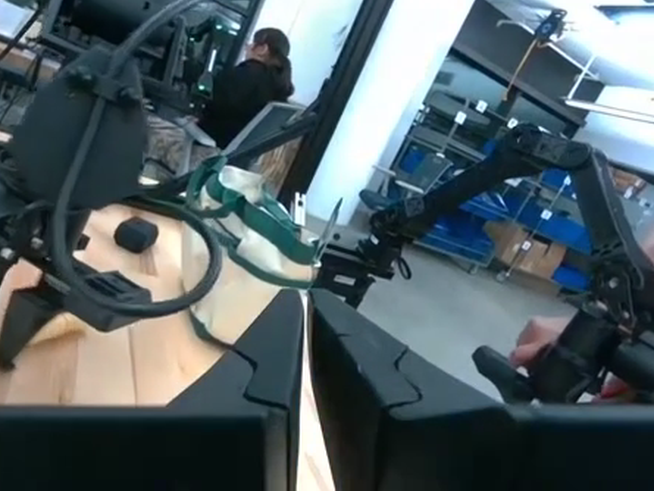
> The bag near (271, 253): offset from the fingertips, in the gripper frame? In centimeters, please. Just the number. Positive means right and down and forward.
-0.4, 10.8, 29.3
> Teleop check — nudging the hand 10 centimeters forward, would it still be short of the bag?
Yes
